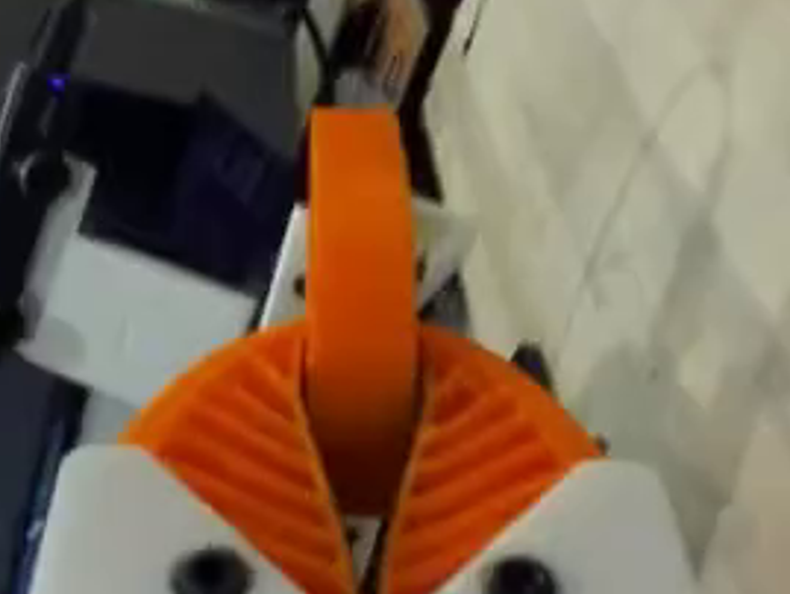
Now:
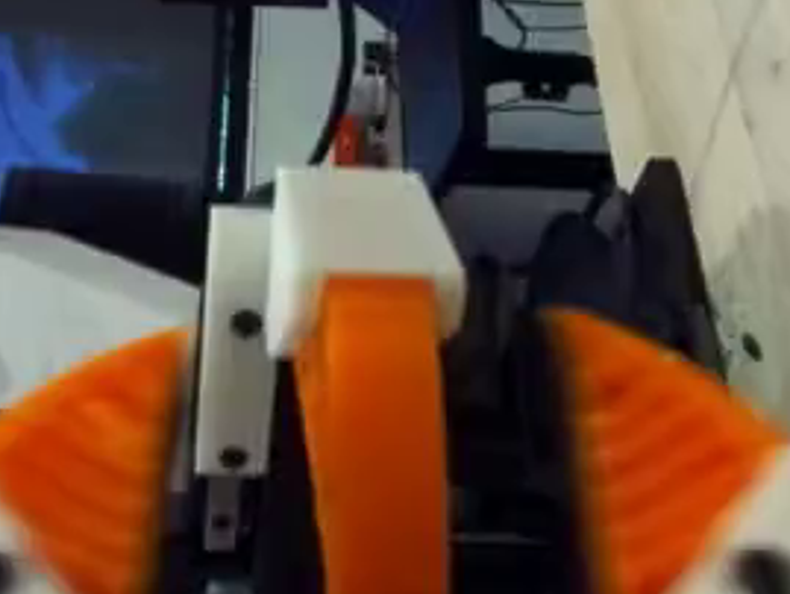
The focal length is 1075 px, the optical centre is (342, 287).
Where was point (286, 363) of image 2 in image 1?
hidden
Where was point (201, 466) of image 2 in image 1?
hidden
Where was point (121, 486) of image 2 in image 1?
on the gripper
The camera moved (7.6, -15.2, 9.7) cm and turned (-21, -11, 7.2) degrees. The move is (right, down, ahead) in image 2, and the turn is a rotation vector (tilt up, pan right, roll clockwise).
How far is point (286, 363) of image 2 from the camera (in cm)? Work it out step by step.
Match in image 1: hidden, so can't triangulate
Depth ≈ 26.8 cm
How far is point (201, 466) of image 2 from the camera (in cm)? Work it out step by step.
Match in image 1: hidden, so can't triangulate
Depth ≈ 28.2 cm
